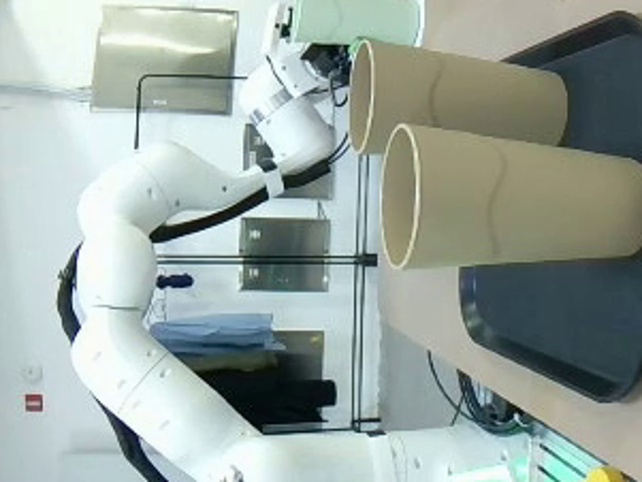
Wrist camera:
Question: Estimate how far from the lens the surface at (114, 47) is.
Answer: It's 4.4 metres away.

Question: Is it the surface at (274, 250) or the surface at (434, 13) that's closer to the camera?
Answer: The surface at (434, 13) is the nearer one.

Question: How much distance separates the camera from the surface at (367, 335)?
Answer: Roughly 4.5 metres.

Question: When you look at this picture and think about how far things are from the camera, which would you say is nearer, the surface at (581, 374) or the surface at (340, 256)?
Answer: The surface at (581, 374), by the look of it.

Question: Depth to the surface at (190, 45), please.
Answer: Estimated at 4.4 metres.

